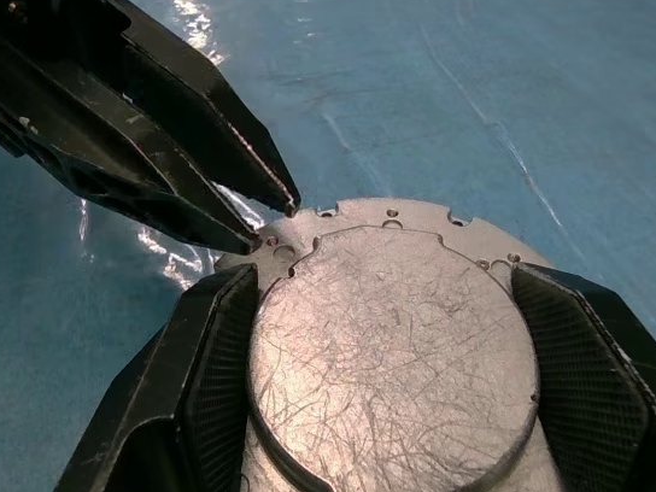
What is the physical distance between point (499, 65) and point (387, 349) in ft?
0.671

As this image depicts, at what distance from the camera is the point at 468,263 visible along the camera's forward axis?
3.89 inches

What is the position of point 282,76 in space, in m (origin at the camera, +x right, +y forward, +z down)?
(-0.022, 0.226, -0.081)

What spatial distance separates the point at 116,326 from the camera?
135 mm

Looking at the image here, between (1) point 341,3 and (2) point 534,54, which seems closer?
(2) point 534,54

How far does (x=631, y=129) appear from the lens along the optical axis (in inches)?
8.07

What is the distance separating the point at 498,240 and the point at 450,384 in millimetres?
43

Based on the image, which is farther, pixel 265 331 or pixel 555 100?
pixel 555 100

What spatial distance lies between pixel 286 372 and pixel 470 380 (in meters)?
0.031

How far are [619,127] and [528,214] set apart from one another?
0.259ft

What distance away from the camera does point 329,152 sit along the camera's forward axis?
0.189 m

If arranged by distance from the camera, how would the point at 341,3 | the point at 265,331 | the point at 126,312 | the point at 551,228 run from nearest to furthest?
1. the point at 265,331
2. the point at 126,312
3. the point at 551,228
4. the point at 341,3

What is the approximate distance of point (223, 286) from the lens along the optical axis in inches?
3.45

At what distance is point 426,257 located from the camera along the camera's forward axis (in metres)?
0.100

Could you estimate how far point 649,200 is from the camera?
0.175 m

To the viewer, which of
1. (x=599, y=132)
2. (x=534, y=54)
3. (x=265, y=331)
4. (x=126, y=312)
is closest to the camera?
(x=265, y=331)

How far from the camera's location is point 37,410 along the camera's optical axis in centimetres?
11.9

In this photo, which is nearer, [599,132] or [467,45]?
[599,132]

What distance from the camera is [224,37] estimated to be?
25.0cm

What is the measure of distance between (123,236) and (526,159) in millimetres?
153

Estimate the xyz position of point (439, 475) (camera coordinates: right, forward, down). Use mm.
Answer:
(16, 69, 33)

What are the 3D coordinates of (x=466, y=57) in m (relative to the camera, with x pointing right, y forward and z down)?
(0.072, 0.244, -0.098)

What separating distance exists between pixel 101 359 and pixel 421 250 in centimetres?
9.0
